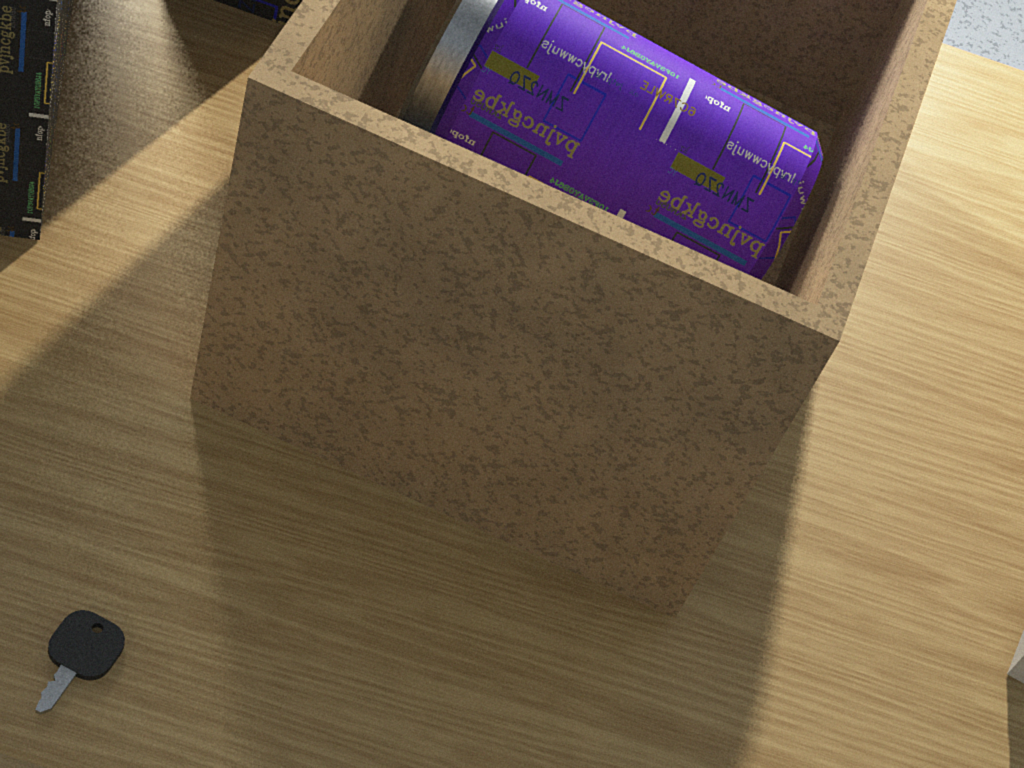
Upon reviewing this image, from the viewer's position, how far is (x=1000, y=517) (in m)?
0.798

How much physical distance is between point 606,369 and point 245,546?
0.506ft

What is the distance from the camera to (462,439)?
0.699 meters

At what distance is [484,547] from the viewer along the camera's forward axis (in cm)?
73.0

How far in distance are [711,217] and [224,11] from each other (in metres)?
0.276

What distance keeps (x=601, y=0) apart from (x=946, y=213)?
0.187 meters

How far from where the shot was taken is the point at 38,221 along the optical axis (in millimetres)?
758

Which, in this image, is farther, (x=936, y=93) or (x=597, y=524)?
(x=936, y=93)

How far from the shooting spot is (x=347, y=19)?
2.176 ft

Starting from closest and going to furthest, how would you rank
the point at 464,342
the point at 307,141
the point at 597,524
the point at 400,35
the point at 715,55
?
the point at 307,141, the point at 464,342, the point at 597,524, the point at 400,35, the point at 715,55

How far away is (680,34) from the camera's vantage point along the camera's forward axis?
906 mm

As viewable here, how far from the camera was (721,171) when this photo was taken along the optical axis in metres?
0.707

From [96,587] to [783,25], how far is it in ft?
1.334

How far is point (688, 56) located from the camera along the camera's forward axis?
0.914 metres

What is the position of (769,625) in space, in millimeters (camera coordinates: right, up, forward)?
(97, -91, 739)

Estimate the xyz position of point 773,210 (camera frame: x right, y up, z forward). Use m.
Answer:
(0.094, 0.063, 0.708)

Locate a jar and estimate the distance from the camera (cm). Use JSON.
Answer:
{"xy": [617, 125], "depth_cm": 70.5}

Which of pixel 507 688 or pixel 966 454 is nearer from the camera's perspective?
pixel 507 688
